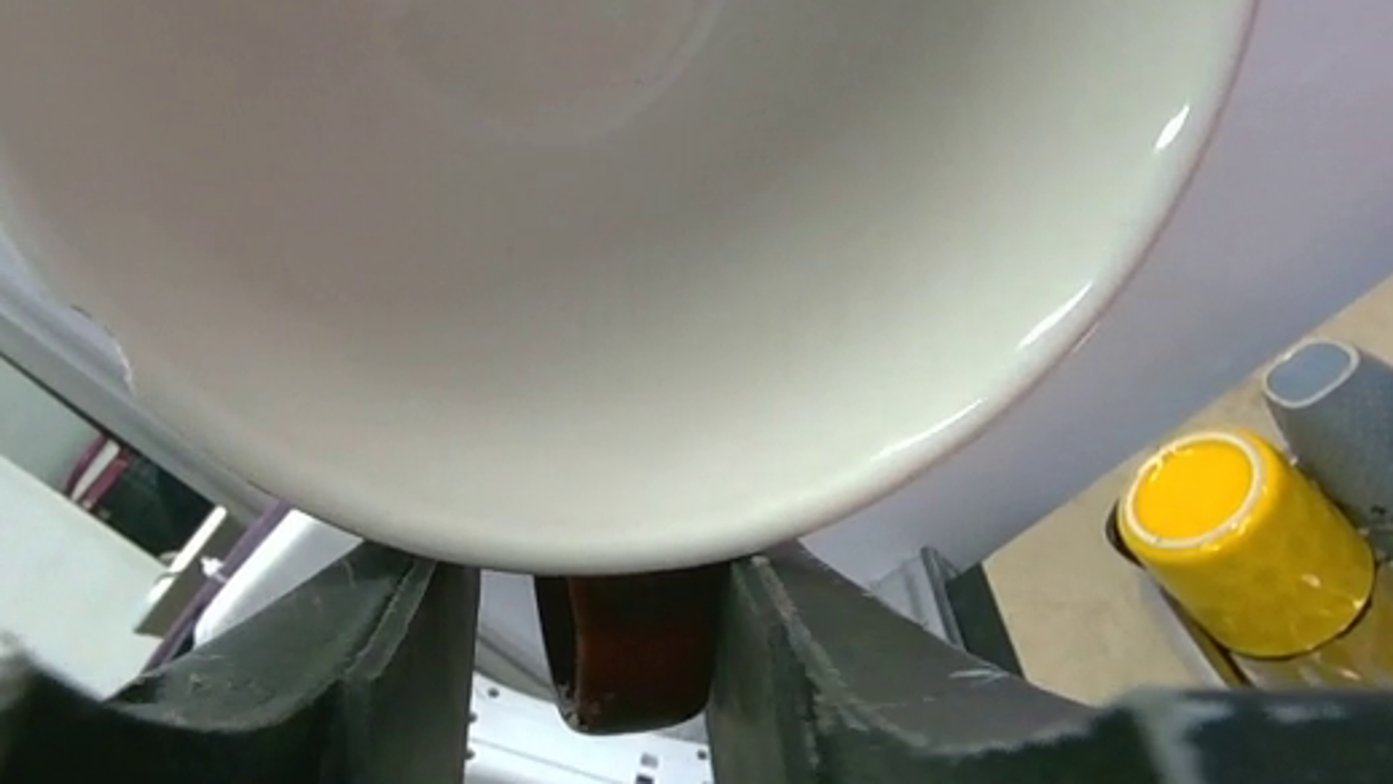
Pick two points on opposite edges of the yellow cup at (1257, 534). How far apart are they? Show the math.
Actual span ≈ 8.5 cm
Edge pixels: (1184, 608), (1312, 480)
Apparent span = √((1312 - 1184)² + (608 - 480)²) = 181 px
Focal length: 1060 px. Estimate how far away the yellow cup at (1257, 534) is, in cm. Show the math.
Depth = focal length × actual span / apparent span = 1060 × 8.5 / 181 = 49.8 cm
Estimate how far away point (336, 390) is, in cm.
10.7
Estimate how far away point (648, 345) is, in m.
0.120
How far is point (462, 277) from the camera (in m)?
0.124
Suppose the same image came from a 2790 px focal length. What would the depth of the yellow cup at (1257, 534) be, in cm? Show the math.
Depth = focal length × actual span / apparent span = 2790 × 8.5 / 181 = 131.0 cm
